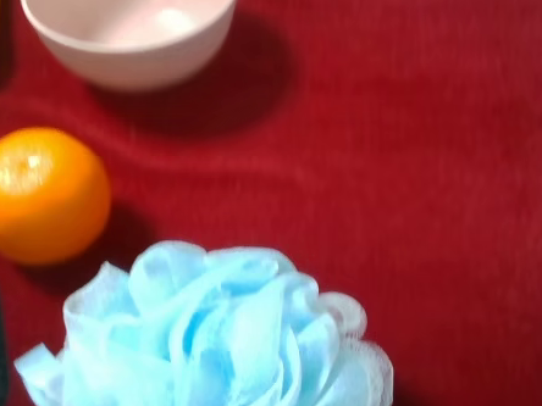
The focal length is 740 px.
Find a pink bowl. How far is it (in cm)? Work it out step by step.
Position in the image: (132, 56)
Opposite edges: (21, 5), (234, 5)
Size in the image = 234 − 21 = 213 px
Actual size ≈ 14.1 cm
Depth = focal length × actual size / size in the image = 740 × 14.1 / 213 = 49.0 cm
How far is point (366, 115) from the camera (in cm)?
51.9
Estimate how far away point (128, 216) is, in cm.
46.5
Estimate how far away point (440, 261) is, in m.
0.438
